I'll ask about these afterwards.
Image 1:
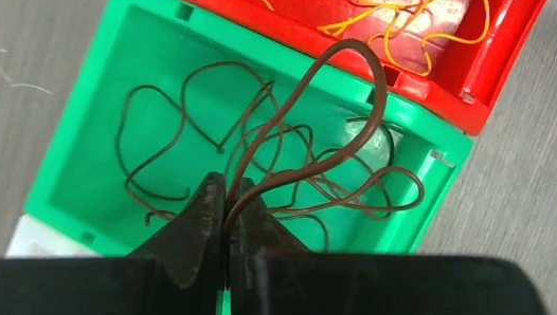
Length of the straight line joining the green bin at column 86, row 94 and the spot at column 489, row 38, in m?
0.185 metres
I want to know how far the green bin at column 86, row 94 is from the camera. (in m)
0.199 metres
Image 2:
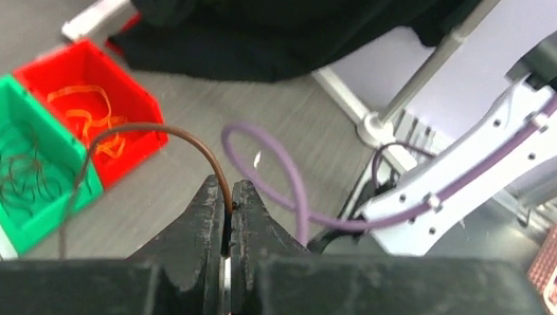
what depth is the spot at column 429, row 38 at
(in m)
0.776 metres
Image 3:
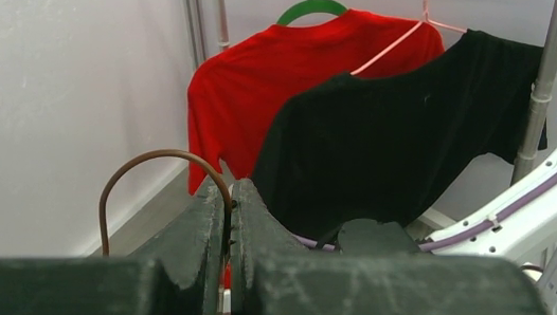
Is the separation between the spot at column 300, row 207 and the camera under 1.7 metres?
yes
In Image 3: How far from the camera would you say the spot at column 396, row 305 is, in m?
0.034 metres
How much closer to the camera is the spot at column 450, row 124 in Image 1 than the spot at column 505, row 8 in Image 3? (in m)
0.523 metres
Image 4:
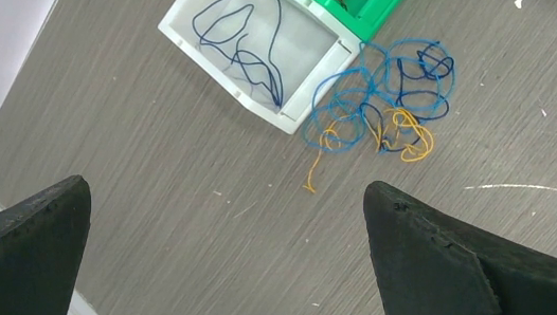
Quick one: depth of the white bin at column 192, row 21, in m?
0.483 metres
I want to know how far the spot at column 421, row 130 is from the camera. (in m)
0.479 metres
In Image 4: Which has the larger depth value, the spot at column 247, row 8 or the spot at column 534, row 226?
the spot at column 247, row 8
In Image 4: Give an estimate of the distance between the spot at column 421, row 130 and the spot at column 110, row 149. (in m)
0.390 metres
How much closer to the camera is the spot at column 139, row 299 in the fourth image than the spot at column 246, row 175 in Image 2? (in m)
0.105 metres
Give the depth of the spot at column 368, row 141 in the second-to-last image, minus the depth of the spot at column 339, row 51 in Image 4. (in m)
0.271 metres
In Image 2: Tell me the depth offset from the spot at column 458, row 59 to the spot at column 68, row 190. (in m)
-0.265 metres
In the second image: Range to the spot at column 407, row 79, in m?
0.889 metres
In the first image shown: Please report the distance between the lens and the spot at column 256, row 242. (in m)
0.090 metres
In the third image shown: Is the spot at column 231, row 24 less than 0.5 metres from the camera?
no
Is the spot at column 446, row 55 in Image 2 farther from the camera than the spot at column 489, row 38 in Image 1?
yes
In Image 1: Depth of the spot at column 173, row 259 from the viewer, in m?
0.080 metres
